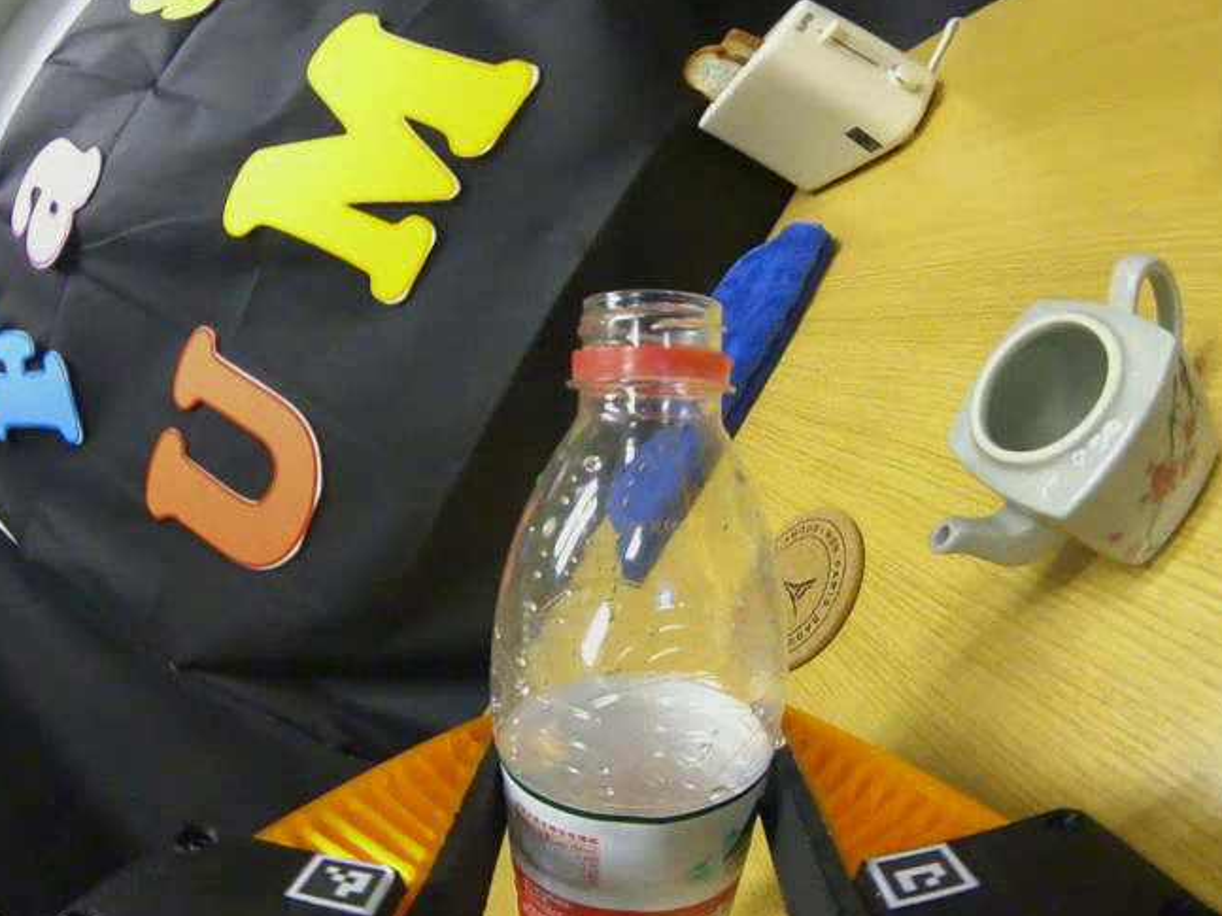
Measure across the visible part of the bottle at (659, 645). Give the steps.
Actual size ≈ 5.2 cm
Opposite edges: (493, 641), (784, 649)
Size in pixels = √((784 − 493)² + (649 − 641)²) = 291 px
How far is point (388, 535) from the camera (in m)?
0.644
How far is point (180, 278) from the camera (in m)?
0.548
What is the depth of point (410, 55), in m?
0.474
